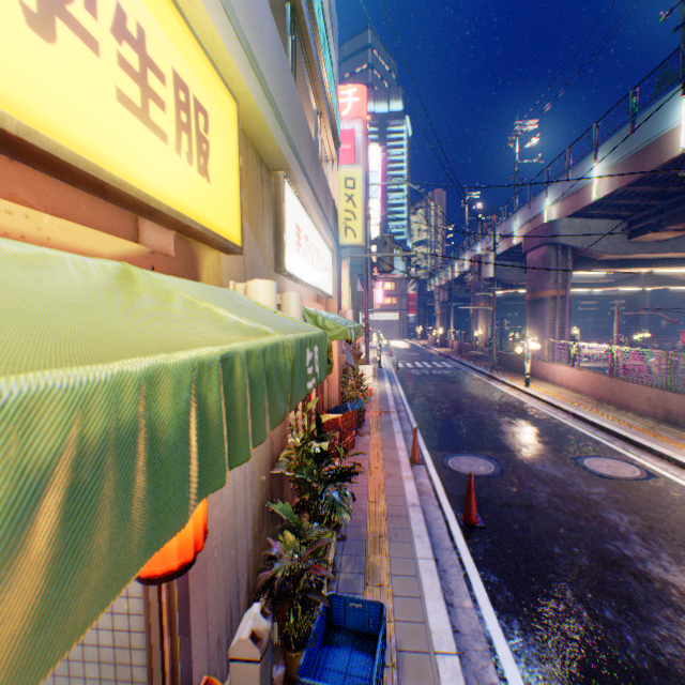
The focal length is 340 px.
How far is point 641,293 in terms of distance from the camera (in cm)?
5391

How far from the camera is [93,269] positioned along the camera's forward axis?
1.35 m

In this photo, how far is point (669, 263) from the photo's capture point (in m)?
21.2

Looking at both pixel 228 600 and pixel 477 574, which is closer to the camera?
pixel 228 600

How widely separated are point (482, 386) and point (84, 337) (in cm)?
1915

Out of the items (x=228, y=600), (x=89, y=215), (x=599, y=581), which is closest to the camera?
(x=89, y=215)

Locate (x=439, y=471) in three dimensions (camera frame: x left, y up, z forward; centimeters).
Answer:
(-225, -300, 797)

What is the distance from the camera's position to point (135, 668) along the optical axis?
2.63 meters

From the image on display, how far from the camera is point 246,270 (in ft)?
12.4

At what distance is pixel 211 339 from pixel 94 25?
1.56m

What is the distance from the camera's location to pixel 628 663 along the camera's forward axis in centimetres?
347

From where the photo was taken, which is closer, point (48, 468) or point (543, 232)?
point (48, 468)

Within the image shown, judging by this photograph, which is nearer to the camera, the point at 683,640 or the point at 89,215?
the point at 89,215

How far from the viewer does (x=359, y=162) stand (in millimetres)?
43344

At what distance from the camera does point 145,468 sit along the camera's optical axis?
0.57 m

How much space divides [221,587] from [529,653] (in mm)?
3267

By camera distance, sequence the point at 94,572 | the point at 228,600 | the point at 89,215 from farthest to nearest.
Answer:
the point at 228,600, the point at 89,215, the point at 94,572

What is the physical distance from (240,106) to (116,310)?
3.06 m

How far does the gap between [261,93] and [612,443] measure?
11.6m

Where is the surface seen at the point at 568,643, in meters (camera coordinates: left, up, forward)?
(-2.44, -3.25, 3.69)

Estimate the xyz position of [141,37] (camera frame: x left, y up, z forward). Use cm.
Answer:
(108, 164, 184)

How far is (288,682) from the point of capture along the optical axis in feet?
10.3

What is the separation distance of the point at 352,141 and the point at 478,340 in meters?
28.7
